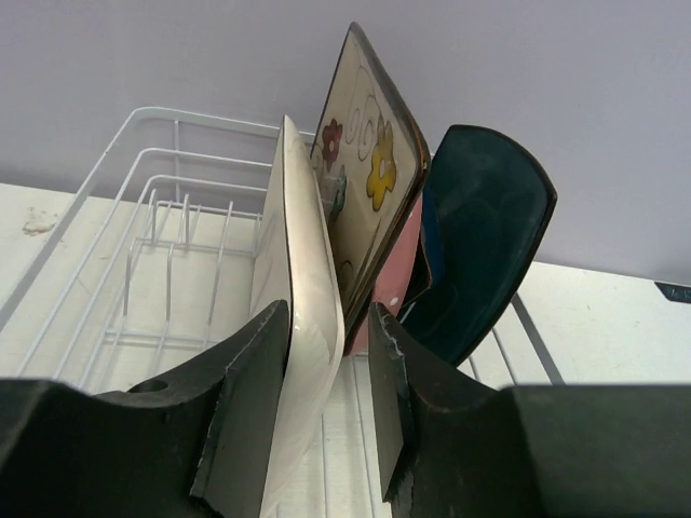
[request] tcp to the dish rack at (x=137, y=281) along the approach axis, how far
Give it in inches. No need to be exact.
[reply] Around 5 in
[request] Is the dish rack left or right of the robot hand?
[reply] Left
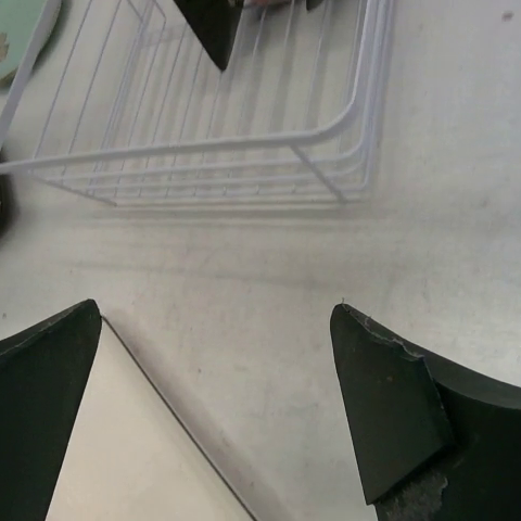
[request] tcp to the dish rack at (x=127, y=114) along the approach axis, how far
Give it in inches. No need to be exact.
[reply] Around 13 in
[request] Is the dish rack left or right of the robot hand?
[reply] Left
